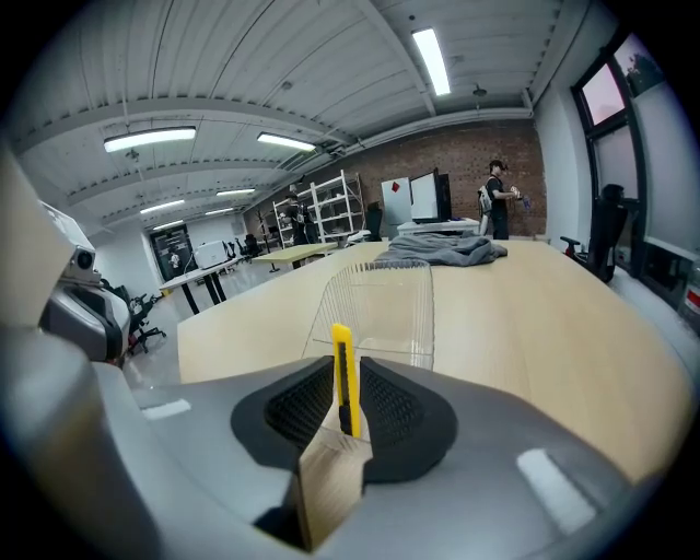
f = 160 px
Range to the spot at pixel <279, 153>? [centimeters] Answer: 345.1 cm
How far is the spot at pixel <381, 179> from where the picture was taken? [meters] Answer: 3.584 m
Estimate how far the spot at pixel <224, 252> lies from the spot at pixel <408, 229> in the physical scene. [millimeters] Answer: 2154 mm
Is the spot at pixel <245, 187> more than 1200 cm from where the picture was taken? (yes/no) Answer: No
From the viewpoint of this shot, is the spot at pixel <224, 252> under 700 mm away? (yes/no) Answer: No
